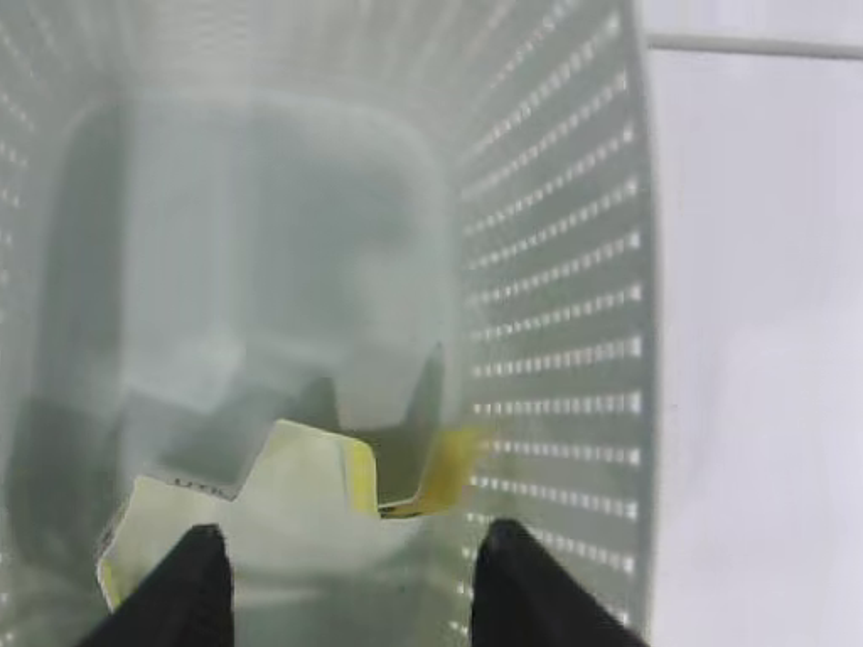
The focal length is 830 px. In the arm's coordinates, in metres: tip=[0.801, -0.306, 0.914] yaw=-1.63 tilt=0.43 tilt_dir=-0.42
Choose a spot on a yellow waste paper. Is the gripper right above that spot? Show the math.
Yellow waste paper: at (305, 481)
Spot straight below the gripper: (275, 446)
Offset right in the image ≈ 0.009 m
Offset up in the image ≈ -0.011 m
Image right, in the arm's axes = (cos(yaw), sin(yaw)) = (cos(-1.63), sin(-1.63)) = (-0.059, -0.998)
Image up, in the arm's axes = (-sin(yaw), cos(yaw)) = (0.998, -0.059)
Move = offset right × image right + offset up × image up = 0.009 × (-0.059, -0.998) + (-0.011) × (0.998, -0.059) = (-0.012, -0.008) m
Goal = tip + move = (0.801, -0.306) + (-0.012, -0.008) = (0.789, -0.314) m
Length of the move = √((-0.012)² + (-0.008)²) = 0.014 m
Lined up (within 0.02 m)? 0.014 < 0.02, so yes
